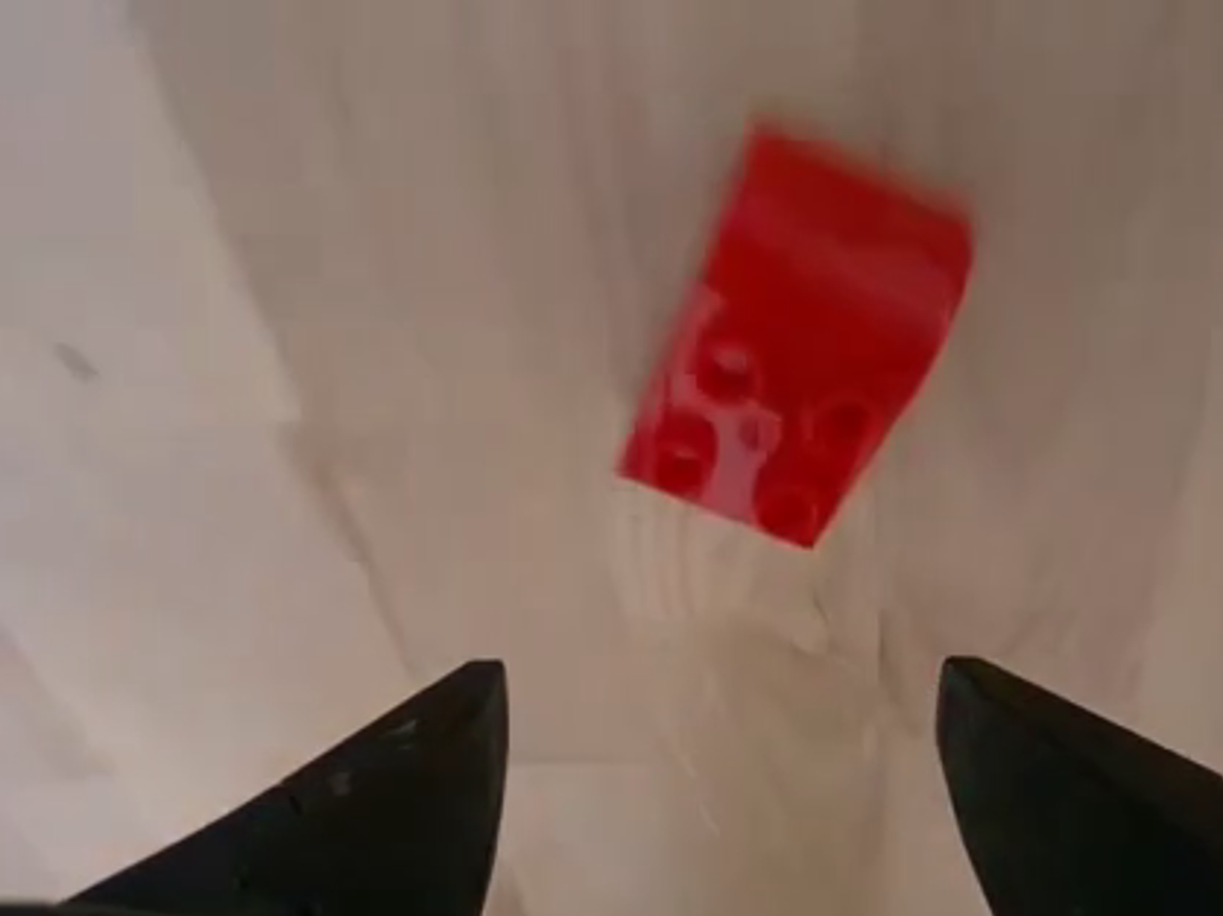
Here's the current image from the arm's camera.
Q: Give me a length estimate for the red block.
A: 4.9 centimetres
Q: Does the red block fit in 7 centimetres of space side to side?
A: Yes
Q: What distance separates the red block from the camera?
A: 11.8 centimetres
